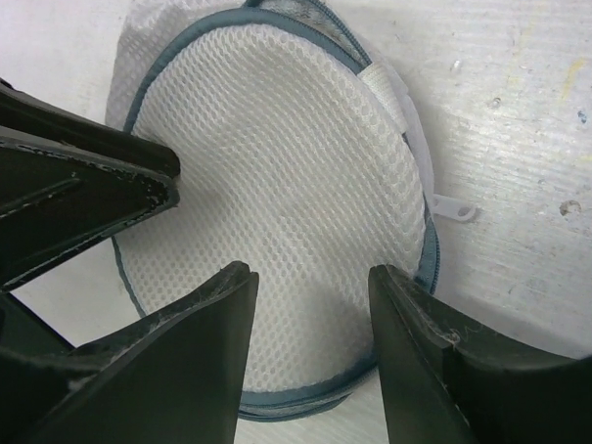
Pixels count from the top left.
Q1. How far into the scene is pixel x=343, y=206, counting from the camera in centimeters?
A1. Close to 15.7 centimeters.

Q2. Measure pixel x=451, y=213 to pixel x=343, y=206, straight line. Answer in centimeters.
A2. 4.2 centimeters or so.

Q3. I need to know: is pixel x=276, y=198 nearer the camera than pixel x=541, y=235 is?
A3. no

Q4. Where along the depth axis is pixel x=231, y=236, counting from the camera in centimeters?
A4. 19.2 centimeters, roughly.

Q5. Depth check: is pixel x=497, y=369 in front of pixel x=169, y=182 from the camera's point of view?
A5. yes

